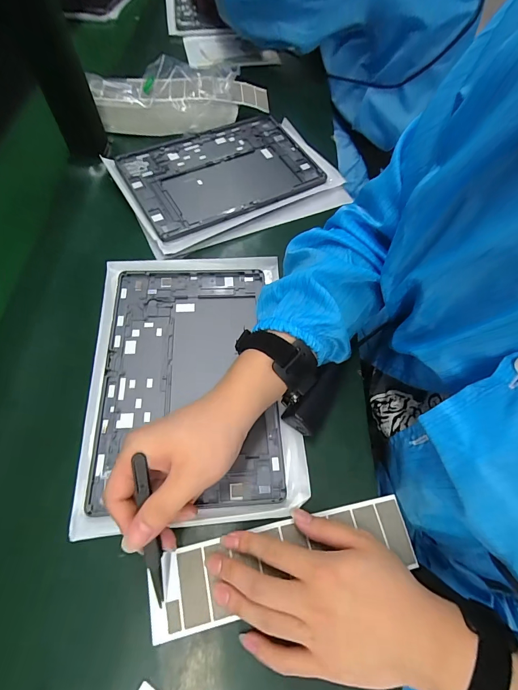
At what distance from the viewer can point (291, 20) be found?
58.8 cm

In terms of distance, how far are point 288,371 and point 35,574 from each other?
0.257 metres

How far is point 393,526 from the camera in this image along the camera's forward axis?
30.6cm

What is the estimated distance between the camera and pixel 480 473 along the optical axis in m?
0.211

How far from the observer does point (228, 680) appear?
250 millimetres

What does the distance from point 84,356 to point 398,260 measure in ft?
1.032

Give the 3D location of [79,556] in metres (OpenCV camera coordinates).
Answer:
(-0.148, 0.174, 0.289)

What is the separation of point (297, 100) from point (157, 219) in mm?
446

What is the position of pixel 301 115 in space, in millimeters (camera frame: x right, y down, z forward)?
(88, -475, 725)

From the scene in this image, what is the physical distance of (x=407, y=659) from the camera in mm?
227

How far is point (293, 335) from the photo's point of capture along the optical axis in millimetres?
298

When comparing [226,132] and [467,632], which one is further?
[226,132]

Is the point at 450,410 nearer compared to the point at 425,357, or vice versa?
the point at 450,410

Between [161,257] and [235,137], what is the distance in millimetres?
256

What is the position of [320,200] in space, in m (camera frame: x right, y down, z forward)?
(0.086, -0.203, 0.493)

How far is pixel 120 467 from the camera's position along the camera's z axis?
24.6cm

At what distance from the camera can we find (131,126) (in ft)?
1.763

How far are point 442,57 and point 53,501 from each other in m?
0.854

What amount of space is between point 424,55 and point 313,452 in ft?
2.267

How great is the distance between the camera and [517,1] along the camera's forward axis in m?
0.184

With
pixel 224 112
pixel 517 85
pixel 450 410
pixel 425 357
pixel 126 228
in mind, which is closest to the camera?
pixel 517 85

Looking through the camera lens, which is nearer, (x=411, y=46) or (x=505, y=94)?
(x=505, y=94)

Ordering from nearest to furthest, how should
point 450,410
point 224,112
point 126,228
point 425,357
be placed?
point 450,410, point 425,357, point 126,228, point 224,112
